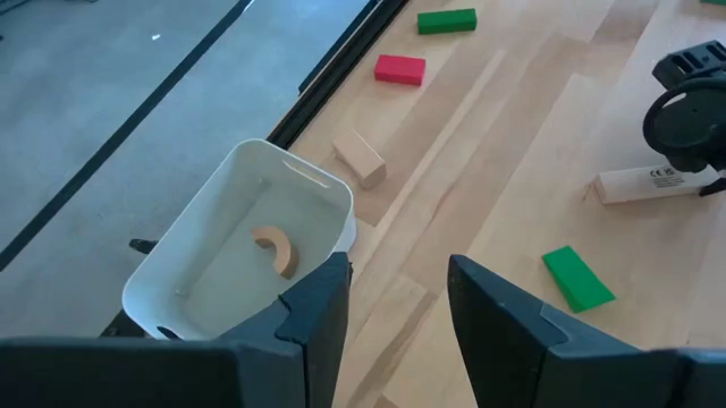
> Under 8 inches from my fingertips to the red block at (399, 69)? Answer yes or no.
no
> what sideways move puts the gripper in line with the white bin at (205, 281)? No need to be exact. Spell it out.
left: seven inches
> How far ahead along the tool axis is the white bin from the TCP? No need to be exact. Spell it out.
ten inches
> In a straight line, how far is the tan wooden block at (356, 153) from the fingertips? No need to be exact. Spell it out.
twelve inches
